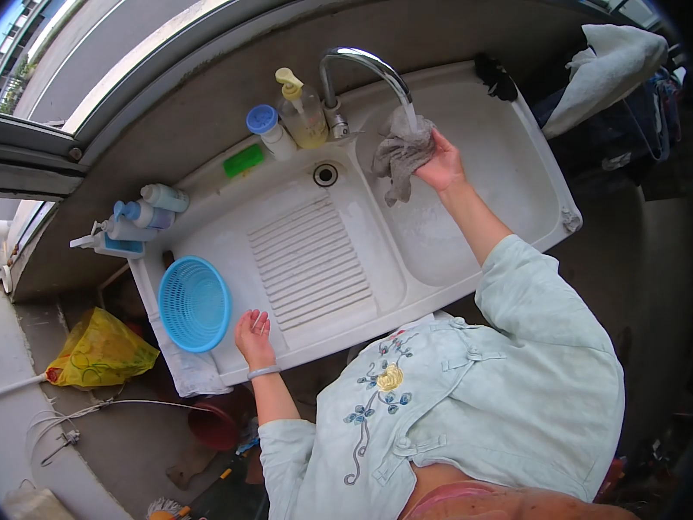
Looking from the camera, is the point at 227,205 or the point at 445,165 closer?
the point at 445,165

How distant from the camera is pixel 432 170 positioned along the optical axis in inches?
18.19

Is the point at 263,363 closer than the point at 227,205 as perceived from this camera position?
Yes

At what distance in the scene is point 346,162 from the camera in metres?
0.68

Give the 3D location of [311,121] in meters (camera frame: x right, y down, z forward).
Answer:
(-0.066, -0.277, 0.485)

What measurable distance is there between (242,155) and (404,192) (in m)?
0.40

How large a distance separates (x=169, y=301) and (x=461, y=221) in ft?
2.50

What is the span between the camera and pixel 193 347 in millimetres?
625

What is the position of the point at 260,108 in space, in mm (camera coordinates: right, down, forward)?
(-162, -294, 442)

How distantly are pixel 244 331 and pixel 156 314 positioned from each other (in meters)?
0.38

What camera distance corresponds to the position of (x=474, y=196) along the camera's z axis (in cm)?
40.9

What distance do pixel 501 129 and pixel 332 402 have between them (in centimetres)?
87.0

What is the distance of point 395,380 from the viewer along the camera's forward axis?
0.30 m

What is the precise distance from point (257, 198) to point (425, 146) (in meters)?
0.45

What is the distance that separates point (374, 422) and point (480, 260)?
29.6cm

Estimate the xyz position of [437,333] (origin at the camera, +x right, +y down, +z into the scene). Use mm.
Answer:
(118, 93, 323)

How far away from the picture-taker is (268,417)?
403mm

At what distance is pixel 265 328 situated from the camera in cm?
57.0

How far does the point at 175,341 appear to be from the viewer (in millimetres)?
613

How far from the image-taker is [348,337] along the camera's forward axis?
604mm
